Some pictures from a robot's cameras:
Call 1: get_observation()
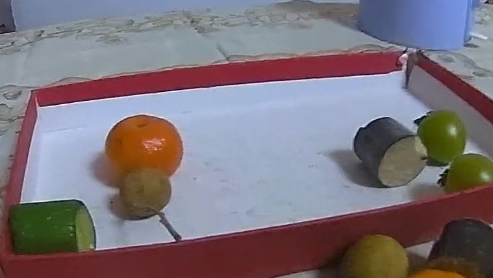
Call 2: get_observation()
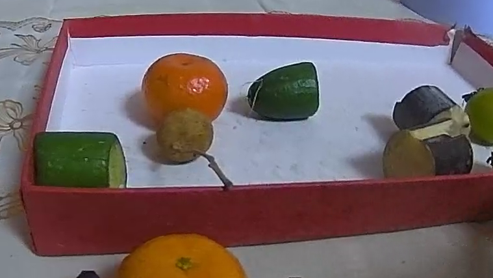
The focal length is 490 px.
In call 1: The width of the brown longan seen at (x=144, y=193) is 28 mm.
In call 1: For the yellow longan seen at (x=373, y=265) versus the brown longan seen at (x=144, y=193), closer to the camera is the yellow longan.
